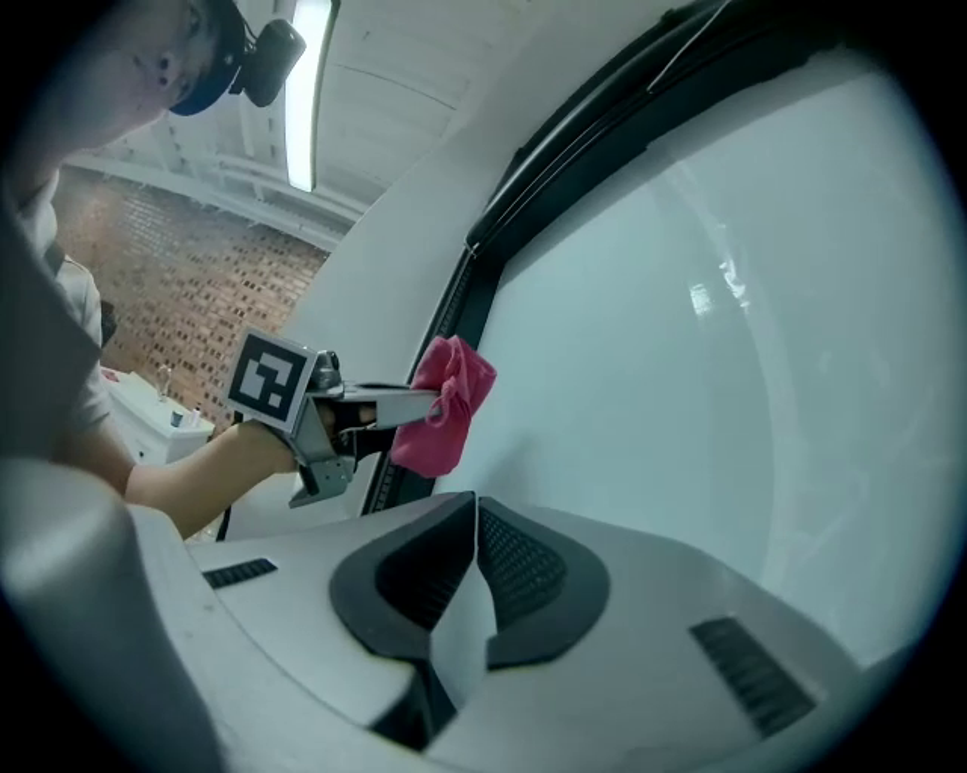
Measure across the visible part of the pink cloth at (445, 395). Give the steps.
Real size ≈ 13.7 cm
Edge pixels: (413, 470), (468, 346)
Size in pixels = √((468 − 413)² + (470 − 346)²) = 136 px
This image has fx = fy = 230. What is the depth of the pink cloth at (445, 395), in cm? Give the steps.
Depth = focal length × real size / size in pixels = 230 × 13.7 / 136 = 23.2 cm
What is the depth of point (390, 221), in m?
0.50
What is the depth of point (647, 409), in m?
0.14
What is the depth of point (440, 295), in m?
0.54
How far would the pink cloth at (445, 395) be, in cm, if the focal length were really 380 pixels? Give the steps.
Depth = focal length × real size / size in pixels = 380 × 13.7 / 136 = 38.3 cm
